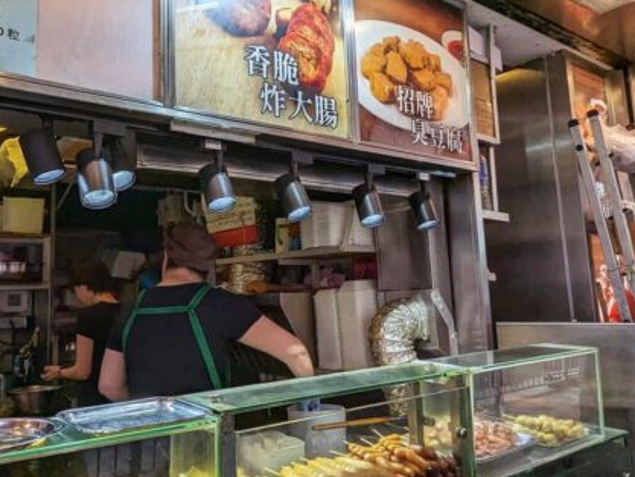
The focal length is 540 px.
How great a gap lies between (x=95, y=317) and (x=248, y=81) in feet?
6.51

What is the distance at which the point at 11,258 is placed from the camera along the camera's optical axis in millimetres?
4310

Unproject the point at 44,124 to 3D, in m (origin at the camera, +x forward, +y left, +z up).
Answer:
(1.62, 0.89, 0.37)

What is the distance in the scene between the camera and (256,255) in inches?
161

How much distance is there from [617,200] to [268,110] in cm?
203

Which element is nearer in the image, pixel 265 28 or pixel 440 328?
pixel 265 28

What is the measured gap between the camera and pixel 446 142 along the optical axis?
2.96 m

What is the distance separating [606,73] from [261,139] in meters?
3.55

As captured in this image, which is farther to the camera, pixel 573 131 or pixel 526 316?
pixel 526 316

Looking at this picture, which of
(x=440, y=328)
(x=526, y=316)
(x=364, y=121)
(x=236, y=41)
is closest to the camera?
(x=236, y=41)

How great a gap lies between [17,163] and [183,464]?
1.81 metres

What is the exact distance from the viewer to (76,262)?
4.63 m

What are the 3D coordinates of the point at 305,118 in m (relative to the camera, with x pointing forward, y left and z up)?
(2.26, 0.06, 0.51)

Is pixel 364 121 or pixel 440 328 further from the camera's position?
pixel 440 328

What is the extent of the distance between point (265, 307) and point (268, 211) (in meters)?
0.73

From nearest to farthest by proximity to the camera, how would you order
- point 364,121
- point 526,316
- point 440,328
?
point 364,121
point 440,328
point 526,316

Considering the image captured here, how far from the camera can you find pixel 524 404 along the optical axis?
270 cm

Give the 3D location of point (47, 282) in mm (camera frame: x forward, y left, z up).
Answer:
(4521, 2406, -390)

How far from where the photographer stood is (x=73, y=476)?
4.49 feet

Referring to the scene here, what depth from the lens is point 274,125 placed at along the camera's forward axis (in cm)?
214

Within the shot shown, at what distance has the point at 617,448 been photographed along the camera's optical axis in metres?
2.70

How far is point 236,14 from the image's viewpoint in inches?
81.0

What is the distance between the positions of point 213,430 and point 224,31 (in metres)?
1.45
